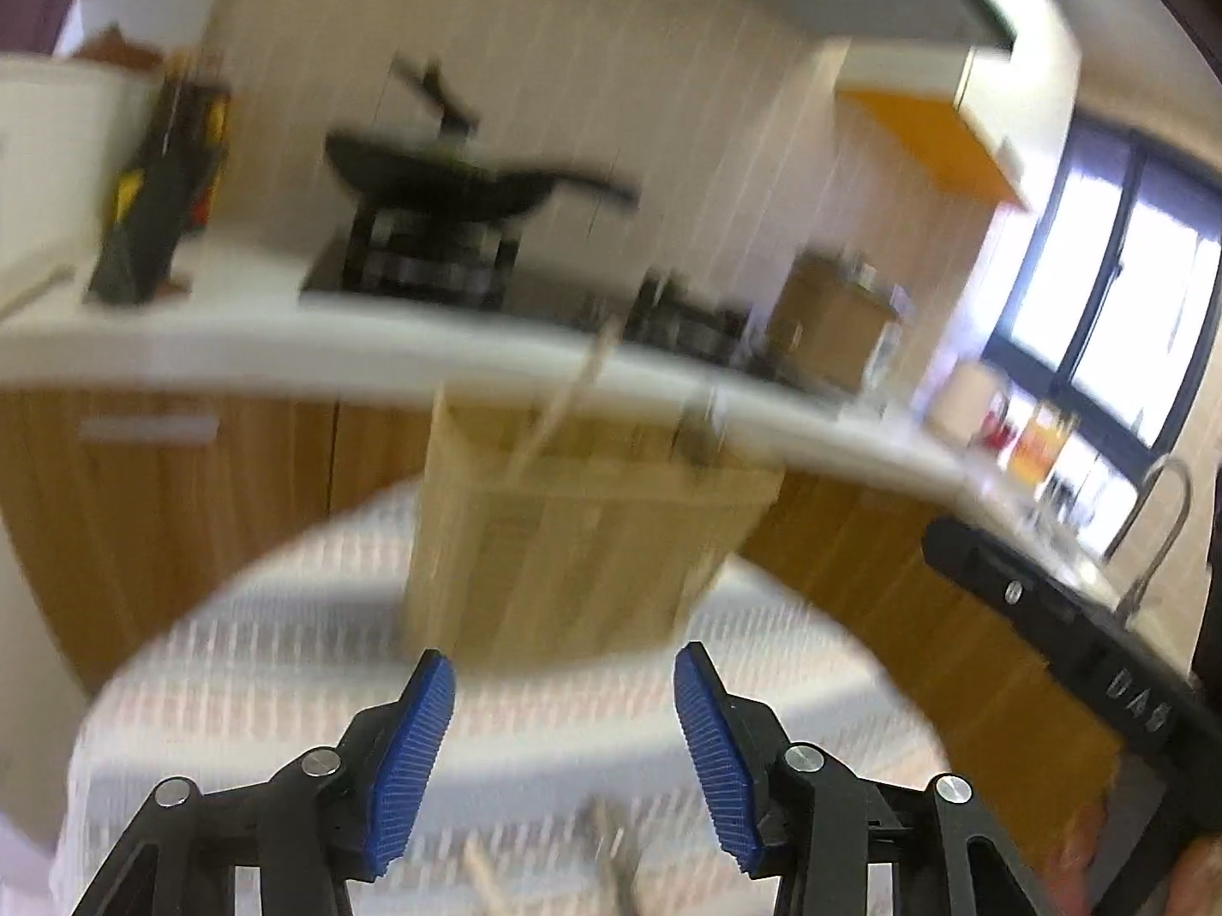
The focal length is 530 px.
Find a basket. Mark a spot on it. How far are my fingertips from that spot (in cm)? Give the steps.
Where the fingertips would meet: pixel (565, 667), depth: about 13.1 cm
Basket: pixel (579, 551), depth: about 24.9 cm
Forward = object depth - fingertip depth = 24.9 - 13.1 = 11.8 cm
Right of the fingertips: about 0.7 cm
Down from the fingertips: about -2.5 cm
Straight-line distance = sqrt(forward^2 + right^2 + down^2) = sqrt(11.8^2 + 0.7^2 + (-2.5)^2) = 12.1 cm
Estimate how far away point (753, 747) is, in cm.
8.3
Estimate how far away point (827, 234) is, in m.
1.032
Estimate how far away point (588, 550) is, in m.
0.251
